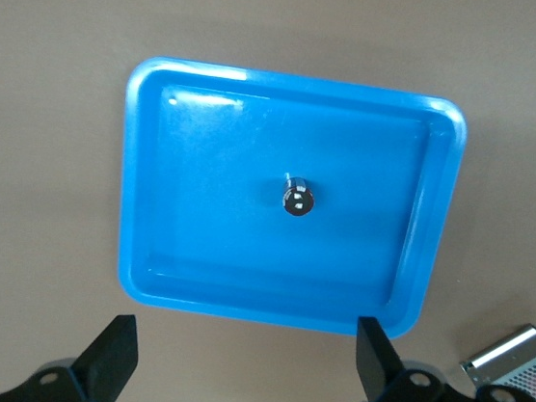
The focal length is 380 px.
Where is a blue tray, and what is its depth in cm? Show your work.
Pixel: (219, 136)
Edge pixels: (123, 175), (442, 223)
Apparent span = sqrt((442 - 123)**2 + (223 - 175)**2) = 323 px
Actual span ~ 33.3 cm
Depth = focal length * actual span / apparent span = 380 * 33.3 / 323 = 39.2 cm
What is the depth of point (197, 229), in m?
0.420
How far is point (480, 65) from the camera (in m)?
0.373
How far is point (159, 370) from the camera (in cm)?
46.5
